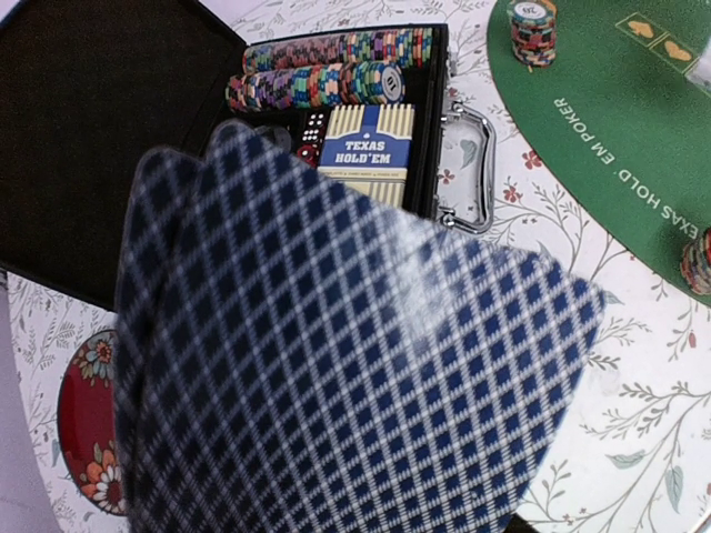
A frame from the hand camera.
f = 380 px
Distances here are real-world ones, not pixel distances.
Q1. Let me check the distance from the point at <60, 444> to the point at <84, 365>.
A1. 8.4 centimetres.

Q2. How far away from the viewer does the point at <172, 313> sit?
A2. 5.1 centimetres.

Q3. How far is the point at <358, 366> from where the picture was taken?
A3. 5.0 centimetres.

